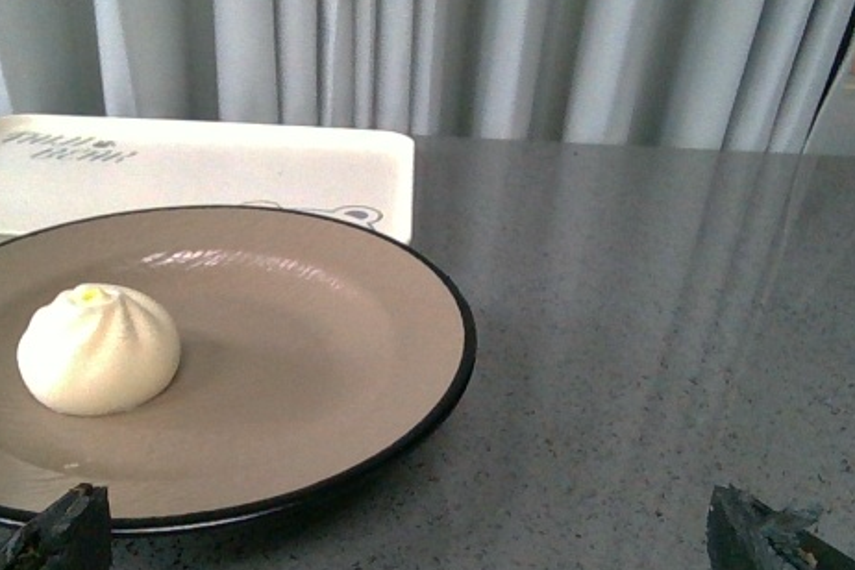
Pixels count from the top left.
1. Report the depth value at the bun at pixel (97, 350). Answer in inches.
10.0 inches.
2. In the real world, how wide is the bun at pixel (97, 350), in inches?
2.3 inches.
